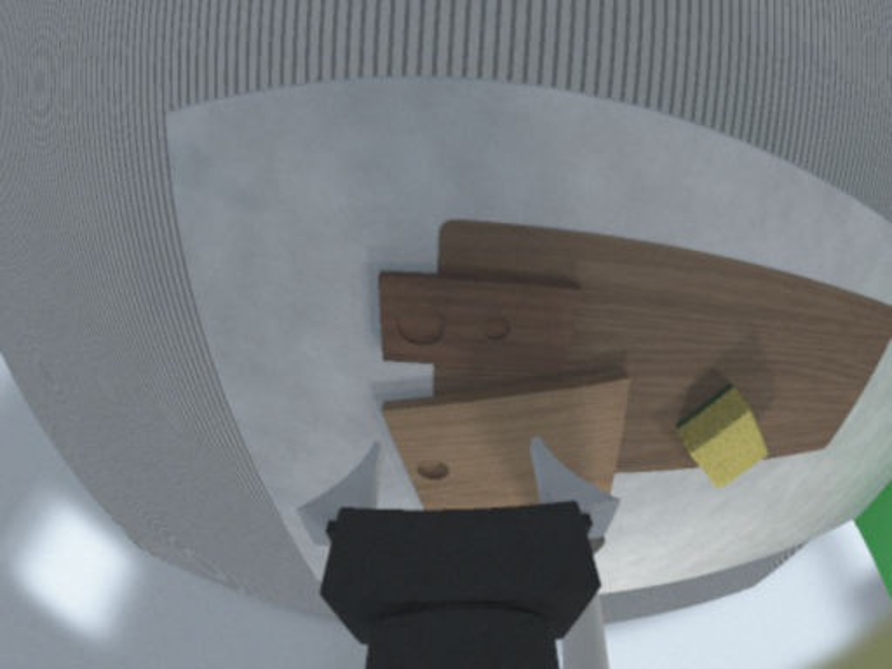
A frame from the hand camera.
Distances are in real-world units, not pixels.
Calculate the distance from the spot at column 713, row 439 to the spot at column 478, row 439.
8.5 inches
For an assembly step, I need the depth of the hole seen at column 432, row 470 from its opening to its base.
0.3 inches
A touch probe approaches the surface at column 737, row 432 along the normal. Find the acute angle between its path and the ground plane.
89 deg
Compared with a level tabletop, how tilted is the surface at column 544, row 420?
0 deg
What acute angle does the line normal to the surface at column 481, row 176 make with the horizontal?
90 deg
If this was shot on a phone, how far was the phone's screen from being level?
32 deg
